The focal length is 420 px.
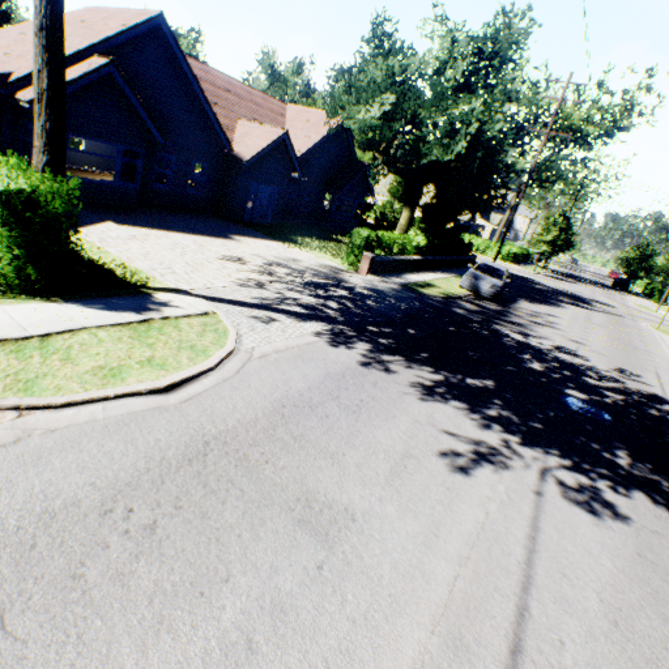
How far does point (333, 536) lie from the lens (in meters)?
4.60

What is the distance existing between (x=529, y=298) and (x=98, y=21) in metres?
26.3

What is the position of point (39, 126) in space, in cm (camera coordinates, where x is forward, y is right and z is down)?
(753, -564, -399)

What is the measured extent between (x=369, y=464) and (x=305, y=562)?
1.95m

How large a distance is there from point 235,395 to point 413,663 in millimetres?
4054

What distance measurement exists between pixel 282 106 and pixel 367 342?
26226mm

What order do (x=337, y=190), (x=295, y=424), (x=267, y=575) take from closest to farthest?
(x=267, y=575), (x=295, y=424), (x=337, y=190)

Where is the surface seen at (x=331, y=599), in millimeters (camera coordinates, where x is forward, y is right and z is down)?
(3928, -41, 2389)

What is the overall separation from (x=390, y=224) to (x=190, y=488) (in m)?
32.9

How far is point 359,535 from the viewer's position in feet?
15.5

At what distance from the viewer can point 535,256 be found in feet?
216

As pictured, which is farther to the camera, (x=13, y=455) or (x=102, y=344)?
(x=102, y=344)

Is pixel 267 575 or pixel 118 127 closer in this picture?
pixel 267 575

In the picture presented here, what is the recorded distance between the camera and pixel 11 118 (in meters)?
13.5

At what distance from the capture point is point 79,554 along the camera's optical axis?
354 centimetres

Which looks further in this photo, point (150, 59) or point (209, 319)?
point (150, 59)

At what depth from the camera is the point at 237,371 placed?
721 cm

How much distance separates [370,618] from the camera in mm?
3875

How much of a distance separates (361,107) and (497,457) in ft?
65.5

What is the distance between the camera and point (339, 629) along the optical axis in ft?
12.1

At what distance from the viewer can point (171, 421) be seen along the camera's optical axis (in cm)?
551

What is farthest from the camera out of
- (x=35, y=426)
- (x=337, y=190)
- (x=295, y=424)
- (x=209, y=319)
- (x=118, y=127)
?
(x=337, y=190)

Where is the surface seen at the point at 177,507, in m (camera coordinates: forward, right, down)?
(4.29, -1.61, 1.75)
